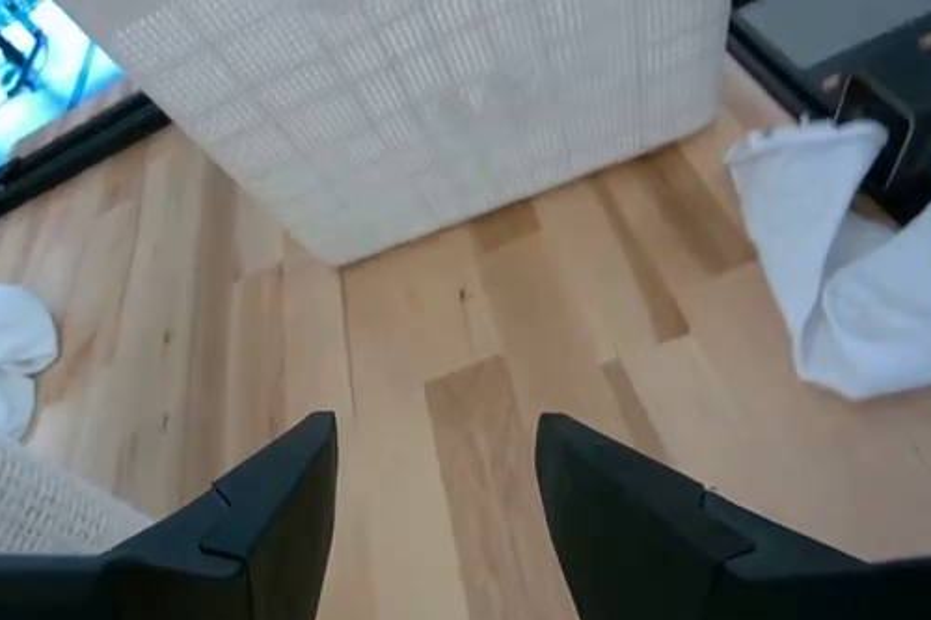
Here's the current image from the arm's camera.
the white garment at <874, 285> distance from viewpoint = 24.0 centimetres.
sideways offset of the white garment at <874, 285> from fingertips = 18.6 centimetres to the right.
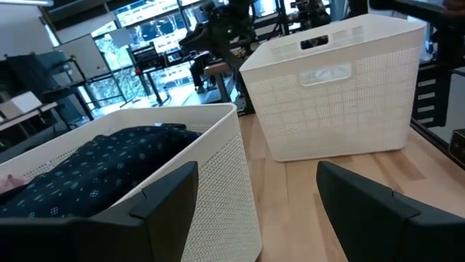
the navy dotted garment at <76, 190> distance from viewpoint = 15.6 centimetres.
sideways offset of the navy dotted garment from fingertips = 11.6 centimetres to the left.
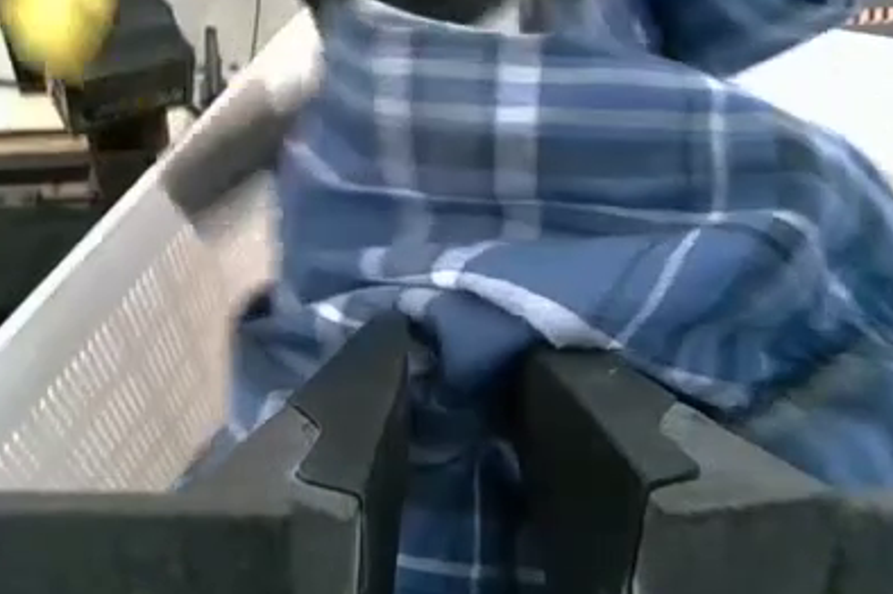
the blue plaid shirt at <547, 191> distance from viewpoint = 10.4 centimetres.
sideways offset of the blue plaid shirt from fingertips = 1.3 centimetres to the right.
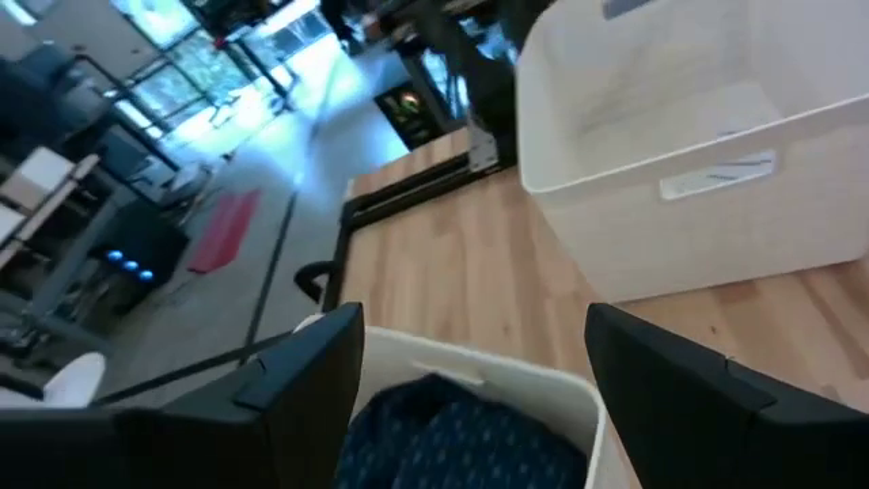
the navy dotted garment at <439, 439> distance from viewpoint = 28.6 centimetres.
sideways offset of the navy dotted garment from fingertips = 1.0 centimetres to the left.
